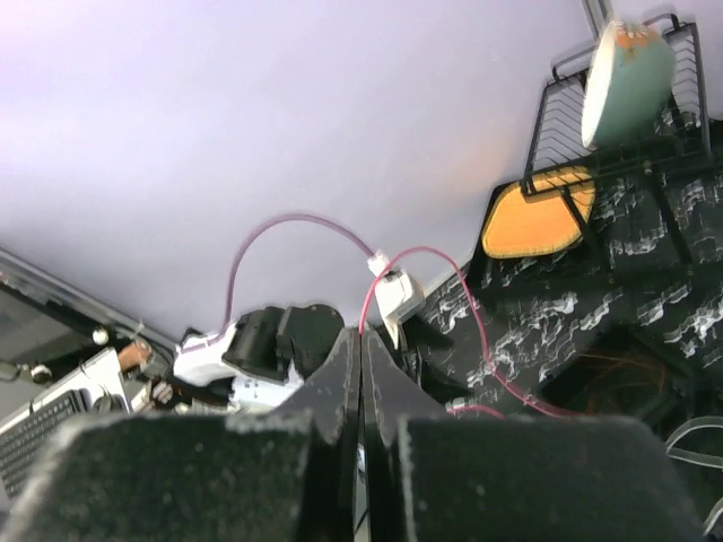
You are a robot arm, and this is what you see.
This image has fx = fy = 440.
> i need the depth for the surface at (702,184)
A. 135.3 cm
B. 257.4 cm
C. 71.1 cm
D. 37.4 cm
C. 71.1 cm
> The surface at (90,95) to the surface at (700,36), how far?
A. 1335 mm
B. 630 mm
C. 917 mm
C. 917 mm
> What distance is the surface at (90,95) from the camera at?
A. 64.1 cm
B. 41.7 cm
A. 64.1 cm
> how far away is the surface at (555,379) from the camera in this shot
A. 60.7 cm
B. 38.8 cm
A. 60.7 cm
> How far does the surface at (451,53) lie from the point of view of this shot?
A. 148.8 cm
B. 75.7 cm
B. 75.7 cm
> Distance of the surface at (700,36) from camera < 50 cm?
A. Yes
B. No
B. No
